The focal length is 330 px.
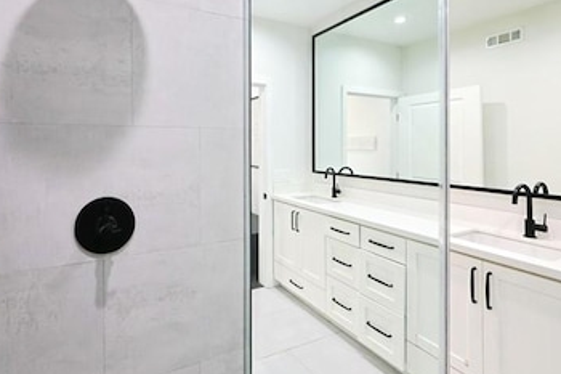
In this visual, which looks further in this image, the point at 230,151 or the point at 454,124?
the point at 454,124

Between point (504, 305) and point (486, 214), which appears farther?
point (486, 214)

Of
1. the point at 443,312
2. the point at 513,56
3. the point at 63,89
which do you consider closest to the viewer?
the point at 63,89

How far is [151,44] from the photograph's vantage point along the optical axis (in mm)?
932

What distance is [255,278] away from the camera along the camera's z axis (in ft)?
5.57

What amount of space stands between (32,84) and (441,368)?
1299 mm

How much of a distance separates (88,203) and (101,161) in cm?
13

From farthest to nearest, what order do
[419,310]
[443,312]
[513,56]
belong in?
[513,56] → [419,310] → [443,312]

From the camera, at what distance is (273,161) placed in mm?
1945

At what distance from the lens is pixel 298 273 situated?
1.95 m

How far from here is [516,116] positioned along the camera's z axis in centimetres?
213

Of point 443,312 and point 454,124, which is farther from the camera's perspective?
point 454,124

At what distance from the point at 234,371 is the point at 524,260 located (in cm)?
128

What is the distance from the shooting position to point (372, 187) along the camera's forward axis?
164cm

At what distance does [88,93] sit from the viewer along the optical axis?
2.78 feet

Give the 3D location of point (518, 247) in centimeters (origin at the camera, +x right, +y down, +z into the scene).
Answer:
(118, 28, 211)

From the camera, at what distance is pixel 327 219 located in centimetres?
181

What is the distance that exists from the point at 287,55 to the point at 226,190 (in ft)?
3.47

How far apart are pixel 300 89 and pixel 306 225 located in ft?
2.67

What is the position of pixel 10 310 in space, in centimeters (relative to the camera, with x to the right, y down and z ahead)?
(-76, 34, 81)

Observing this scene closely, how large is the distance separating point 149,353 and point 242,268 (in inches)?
16.3

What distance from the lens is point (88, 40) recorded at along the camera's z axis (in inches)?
32.5

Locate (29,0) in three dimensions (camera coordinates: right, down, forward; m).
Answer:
(-0.70, -0.52, 0.72)
